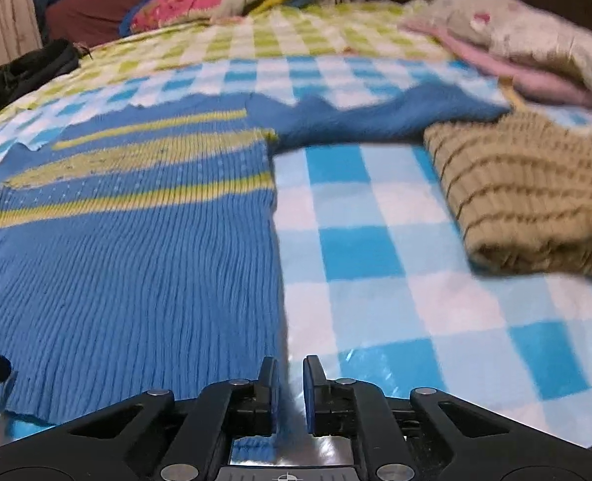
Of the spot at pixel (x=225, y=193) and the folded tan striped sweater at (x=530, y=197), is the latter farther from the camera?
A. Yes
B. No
B
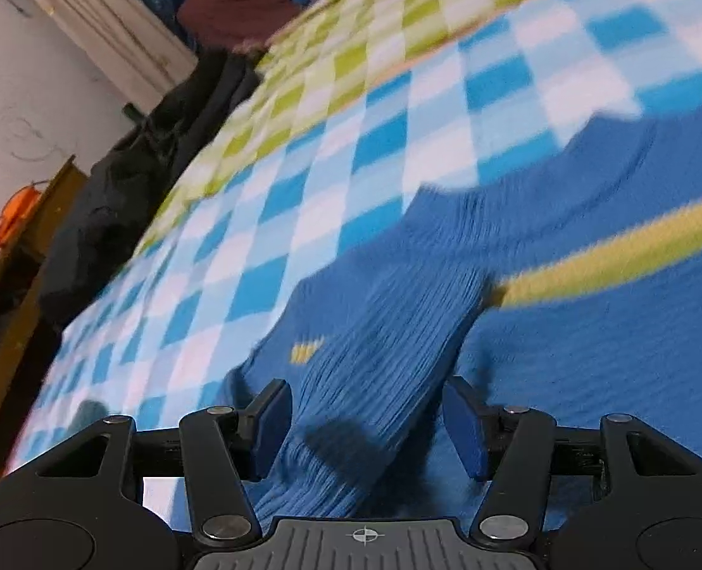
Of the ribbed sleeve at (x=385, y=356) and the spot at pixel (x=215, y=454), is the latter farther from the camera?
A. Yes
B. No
B
